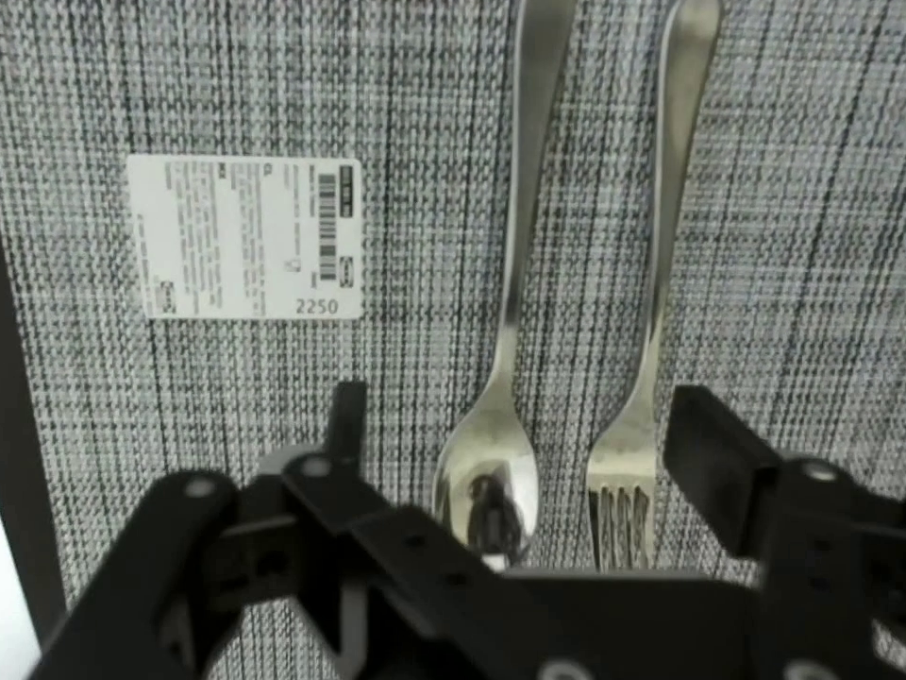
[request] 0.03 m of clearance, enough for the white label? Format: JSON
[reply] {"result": false}
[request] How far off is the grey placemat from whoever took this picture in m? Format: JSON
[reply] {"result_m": 0.191}
